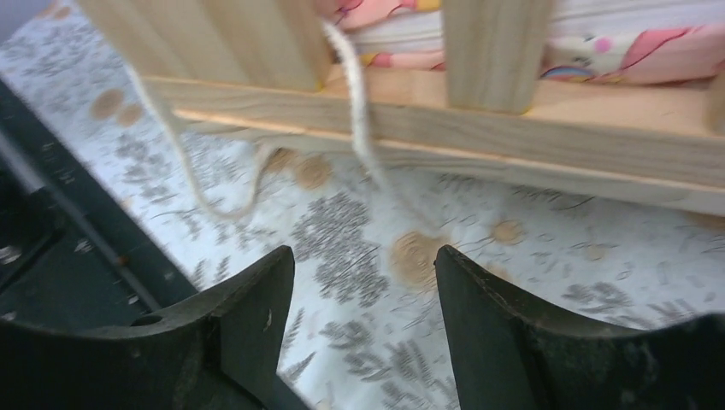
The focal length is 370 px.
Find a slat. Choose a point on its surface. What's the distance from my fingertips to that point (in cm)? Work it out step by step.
Where the fingertips would meet: pixel (364, 254), depth ~ 14.9 cm
Slat: pixel (494, 29), depth ~ 9.2 cm
Forward = object depth - fingertip depth = 9.2 - 14.9 = -5.7 cm
Right of the fingertips ~ 3.3 cm
Down from the fingertips ~ -6.3 cm
Straight-line distance = sqrt(forward**2 + right**2 + down**2) = sqrt((-5.7)**2 + 3.3**2 + (-6.3)**2) = 9.1 cm
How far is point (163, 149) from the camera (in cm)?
32.5
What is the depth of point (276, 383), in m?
0.22
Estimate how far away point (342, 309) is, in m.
0.23
